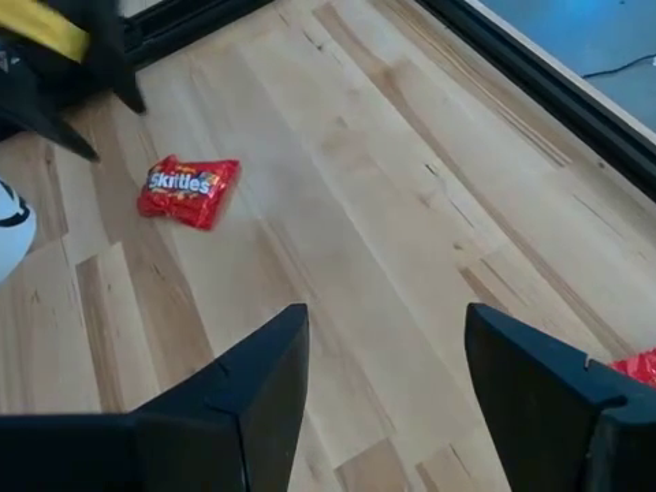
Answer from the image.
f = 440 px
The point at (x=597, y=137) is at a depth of 314 millimetres.
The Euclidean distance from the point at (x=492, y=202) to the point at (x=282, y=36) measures 303 millimetres.
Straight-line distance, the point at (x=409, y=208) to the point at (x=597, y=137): 147 millimetres.
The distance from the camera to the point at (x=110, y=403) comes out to 320 millimetres.
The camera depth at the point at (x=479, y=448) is 249 millimetres.
